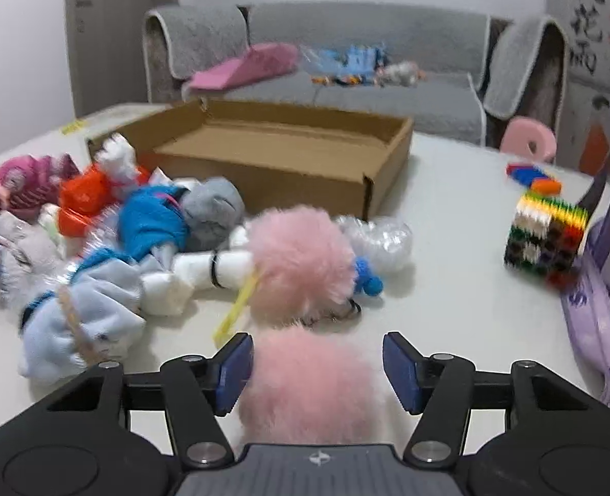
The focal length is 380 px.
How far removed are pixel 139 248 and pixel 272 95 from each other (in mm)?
1162

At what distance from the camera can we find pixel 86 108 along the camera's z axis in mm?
1616

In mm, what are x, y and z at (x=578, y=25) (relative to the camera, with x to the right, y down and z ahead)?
(876, -733, 838)

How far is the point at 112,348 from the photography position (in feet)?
0.564

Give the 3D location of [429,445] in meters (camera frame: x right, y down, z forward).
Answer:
(0.022, 0.035, 0.058)

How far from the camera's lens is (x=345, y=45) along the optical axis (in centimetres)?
153.4

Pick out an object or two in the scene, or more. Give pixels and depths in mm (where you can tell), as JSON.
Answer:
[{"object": "multicoloured block cube", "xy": [546, 237], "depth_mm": 215}, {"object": "fluffy pale-pink pompom", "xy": [311, 390]}]

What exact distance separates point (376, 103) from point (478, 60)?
2.039ft

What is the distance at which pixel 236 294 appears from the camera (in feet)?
0.763

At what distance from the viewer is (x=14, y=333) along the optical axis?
0.649 ft

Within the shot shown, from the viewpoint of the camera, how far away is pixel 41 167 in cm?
30.5

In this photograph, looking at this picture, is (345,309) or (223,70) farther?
(223,70)

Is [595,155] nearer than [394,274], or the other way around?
[394,274]

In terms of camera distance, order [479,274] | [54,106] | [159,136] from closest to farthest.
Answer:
[479,274], [159,136], [54,106]

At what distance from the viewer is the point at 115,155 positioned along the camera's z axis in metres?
0.242

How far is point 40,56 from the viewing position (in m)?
1.212

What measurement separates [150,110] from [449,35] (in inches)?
50.21

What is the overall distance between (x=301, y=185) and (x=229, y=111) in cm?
29.7
